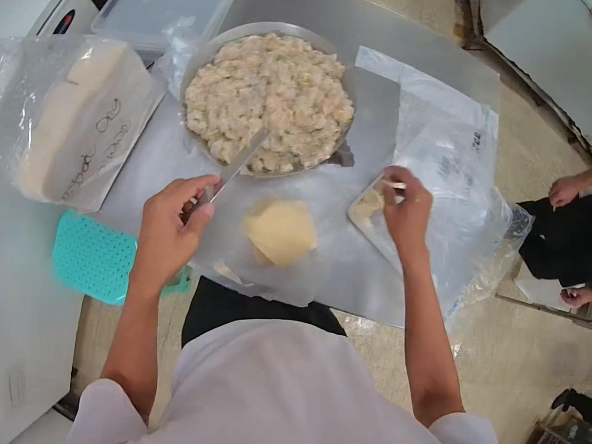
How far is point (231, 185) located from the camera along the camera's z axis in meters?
0.519

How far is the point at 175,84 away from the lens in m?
0.474

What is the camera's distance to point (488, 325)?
5.207 feet

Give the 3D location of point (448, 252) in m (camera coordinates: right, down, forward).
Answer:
(0.321, 0.061, 0.571)

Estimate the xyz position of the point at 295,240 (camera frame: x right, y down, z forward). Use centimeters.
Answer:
(-0.2, 2.9, 48.7)

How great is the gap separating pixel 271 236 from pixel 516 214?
55.3cm

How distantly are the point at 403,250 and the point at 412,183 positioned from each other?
0.320ft

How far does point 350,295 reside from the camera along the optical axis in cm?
58.5

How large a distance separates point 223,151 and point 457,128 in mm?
516

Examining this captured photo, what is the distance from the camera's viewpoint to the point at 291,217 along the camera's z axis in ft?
1.590

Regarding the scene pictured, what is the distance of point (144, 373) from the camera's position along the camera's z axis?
31.1 centimetres

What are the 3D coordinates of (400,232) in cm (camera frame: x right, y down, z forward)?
(15.1, 1.4, 41.4)

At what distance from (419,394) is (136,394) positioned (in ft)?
1.321

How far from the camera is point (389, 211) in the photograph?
0.429m

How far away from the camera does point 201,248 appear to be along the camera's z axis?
0.512 meters

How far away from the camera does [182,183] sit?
30.8cm
